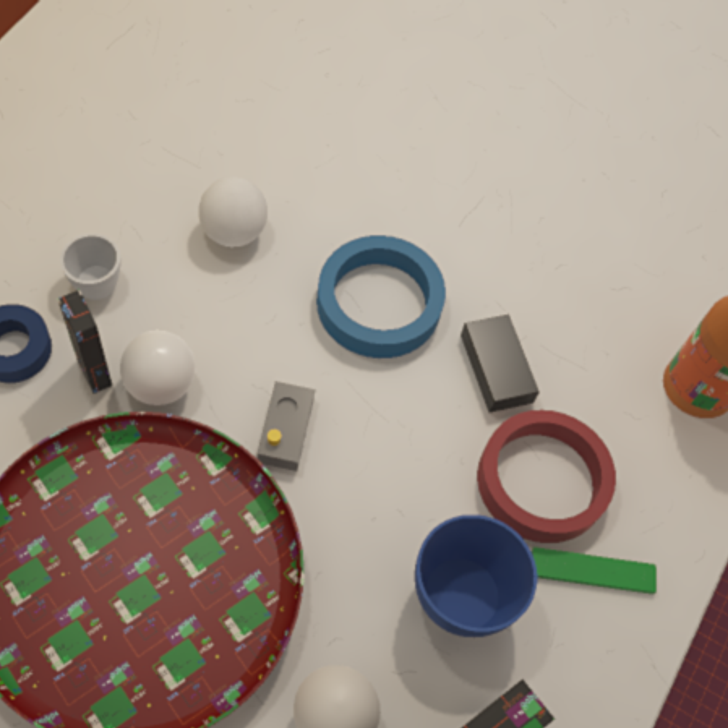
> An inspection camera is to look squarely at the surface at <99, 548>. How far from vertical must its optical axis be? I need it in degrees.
about 0 deg
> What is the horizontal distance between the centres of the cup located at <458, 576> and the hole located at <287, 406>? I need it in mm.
about 187 mm
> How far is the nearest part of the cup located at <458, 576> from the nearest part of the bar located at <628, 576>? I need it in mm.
about 22 mm
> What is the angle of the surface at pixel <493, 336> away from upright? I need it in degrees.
about 90 deg
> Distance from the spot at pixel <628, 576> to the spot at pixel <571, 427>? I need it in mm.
about 114 mm
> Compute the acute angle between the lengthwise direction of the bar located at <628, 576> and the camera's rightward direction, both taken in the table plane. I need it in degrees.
about 6 deg
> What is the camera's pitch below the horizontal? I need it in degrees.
about 62 deg
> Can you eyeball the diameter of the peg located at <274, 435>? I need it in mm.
about 10 mm
